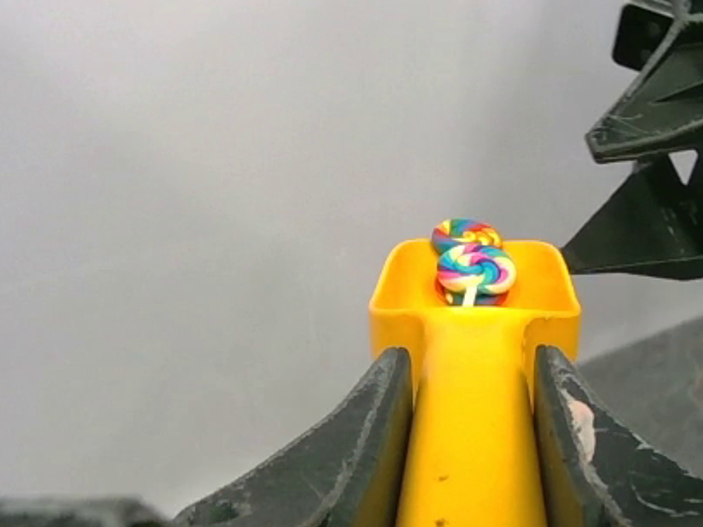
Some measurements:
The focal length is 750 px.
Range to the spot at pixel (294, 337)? 743 mm
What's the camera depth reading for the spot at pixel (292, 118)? 705 mm
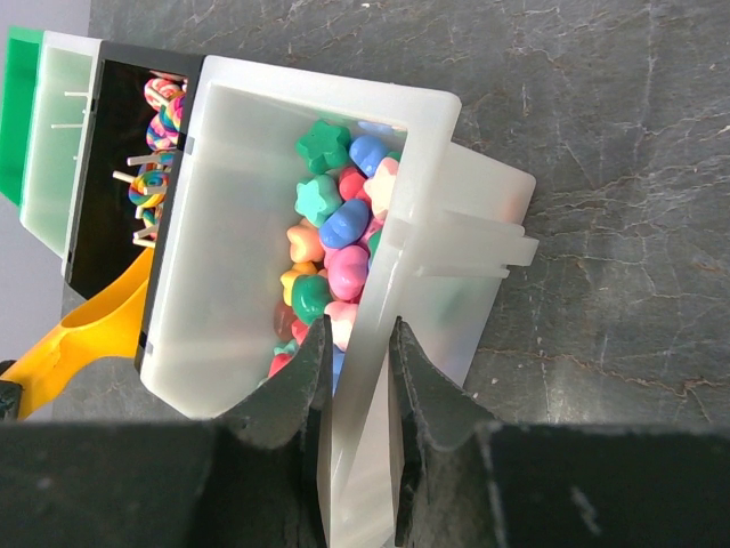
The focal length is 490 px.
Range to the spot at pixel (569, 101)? 172 mm
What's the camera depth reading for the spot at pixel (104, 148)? 282 mm
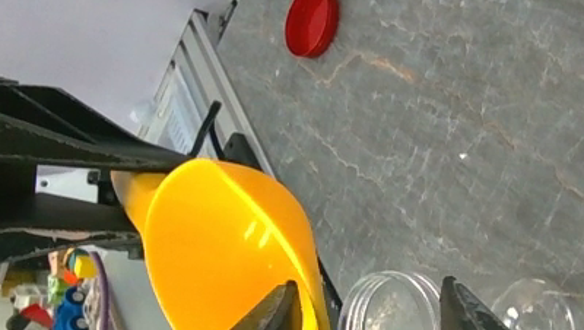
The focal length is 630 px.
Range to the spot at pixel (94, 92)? 832 mm
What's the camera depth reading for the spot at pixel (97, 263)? 951 mm
